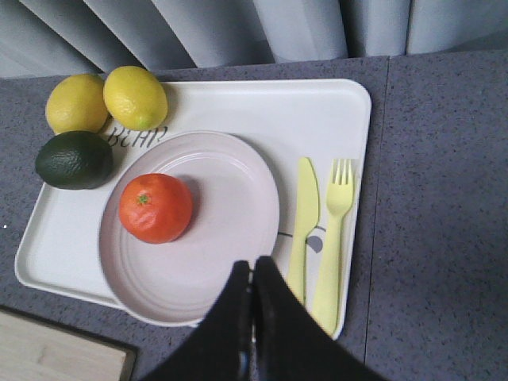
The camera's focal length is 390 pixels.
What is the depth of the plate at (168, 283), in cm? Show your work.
Real size ≈ 19.5 cm
Edge pixels: (112, 291), (259, 155)
Size in the image = √((259 − 112)² + (291 − 155)²) = 200 px
Depth = focal length × real size / size in the image = 390 × 19.5 / 200 = 38.0 cm
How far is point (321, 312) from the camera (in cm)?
33.1
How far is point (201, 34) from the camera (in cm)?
44.1
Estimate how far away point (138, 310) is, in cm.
36.6
